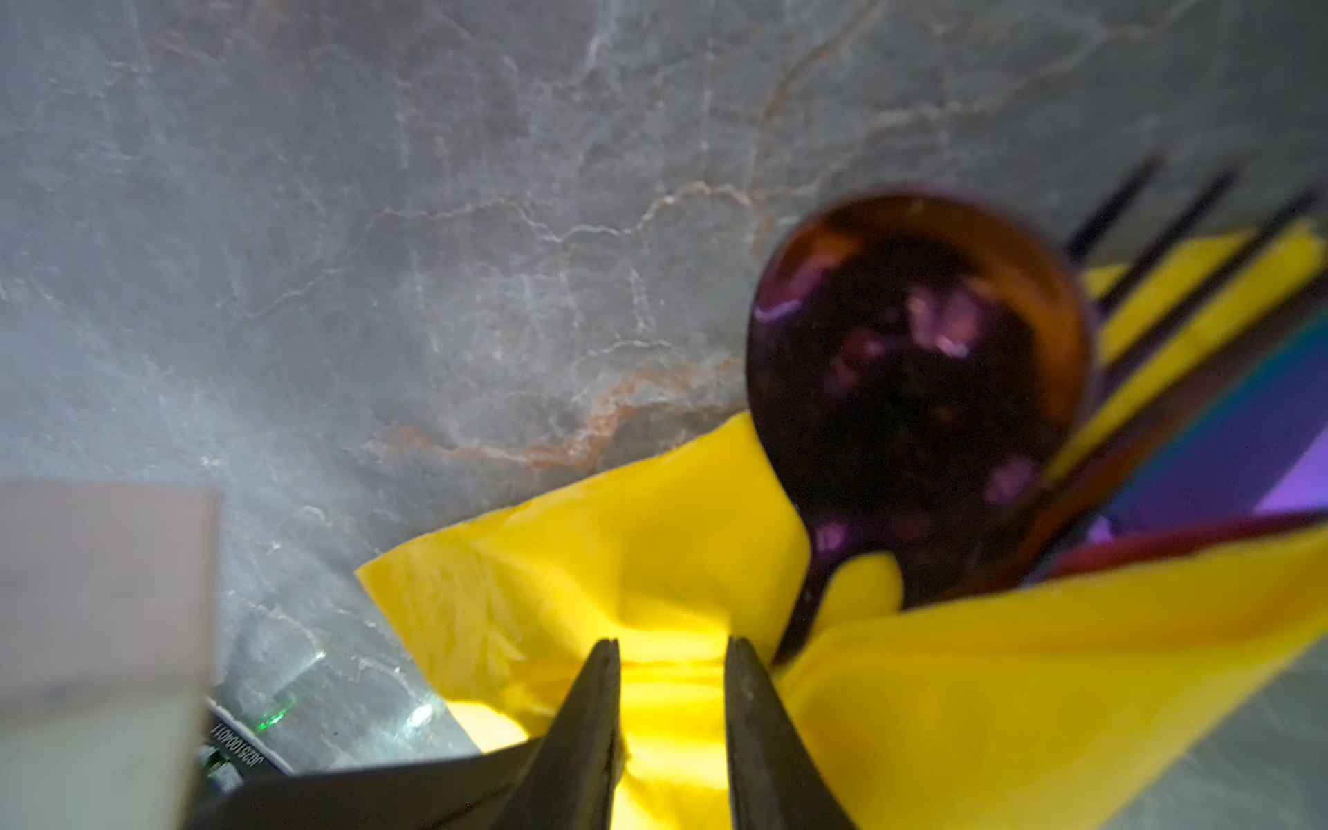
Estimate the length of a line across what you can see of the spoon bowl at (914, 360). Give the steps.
Real span ≈ 5.8 cm
Opposite edges: (900, 189), (948, 585)
Apparent span = √((948 − 900)² + (585 − 189)²) = 399 px
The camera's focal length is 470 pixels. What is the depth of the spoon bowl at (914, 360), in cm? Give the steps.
Depth = focal length × real span / apparent span = 470 × 5.8 / 399 = 6.8 cm
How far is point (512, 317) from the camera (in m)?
0.100
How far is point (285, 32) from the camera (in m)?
0.102
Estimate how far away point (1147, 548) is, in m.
0.064
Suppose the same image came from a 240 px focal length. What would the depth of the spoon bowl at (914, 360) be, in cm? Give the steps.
Depth = focal length × real span / apparent span = 240 × 5.8 / 399 = 3.5 cm
